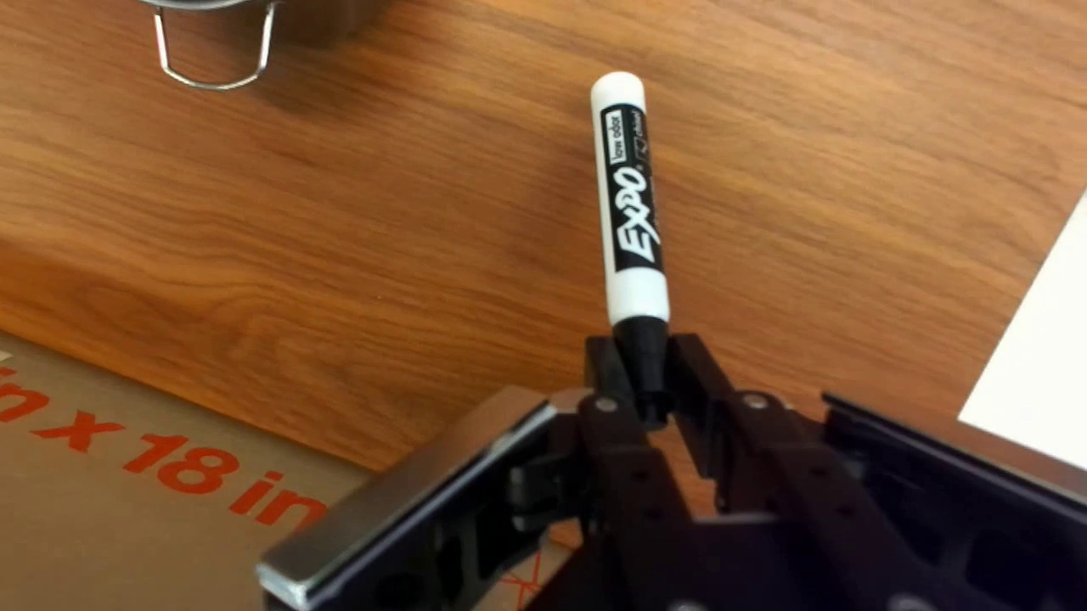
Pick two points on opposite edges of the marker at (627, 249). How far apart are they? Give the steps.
Physical size ≈ 1.6 cm
Endpoints: (604, 252), (660, 246)
Size in the image = sqrt((660 - 604)^2 + (252 - 246)^2) = 56 px
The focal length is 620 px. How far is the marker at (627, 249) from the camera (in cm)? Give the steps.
Distance = focal length * physical size / size in the image = 620 * 1.6 / 56 = 17.7 cm
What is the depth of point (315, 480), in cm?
27.8
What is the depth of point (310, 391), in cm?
28.1
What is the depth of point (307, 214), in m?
0.264
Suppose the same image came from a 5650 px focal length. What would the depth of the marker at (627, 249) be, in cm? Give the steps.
Distance = focal length * physical size / size in the image = 5650 * 1.6 / 56 = 161.4 cm
